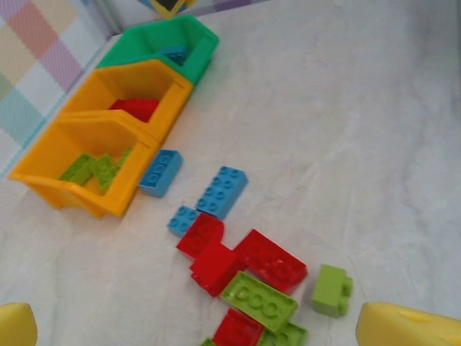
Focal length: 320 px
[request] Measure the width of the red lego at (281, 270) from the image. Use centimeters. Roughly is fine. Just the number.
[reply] 3
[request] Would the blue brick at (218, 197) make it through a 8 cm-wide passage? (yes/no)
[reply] yes
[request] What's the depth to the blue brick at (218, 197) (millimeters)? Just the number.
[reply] 355
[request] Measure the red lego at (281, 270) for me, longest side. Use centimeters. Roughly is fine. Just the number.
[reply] 6
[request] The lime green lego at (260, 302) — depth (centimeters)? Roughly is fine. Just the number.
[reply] 28
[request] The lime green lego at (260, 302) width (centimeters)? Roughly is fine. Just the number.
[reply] 3
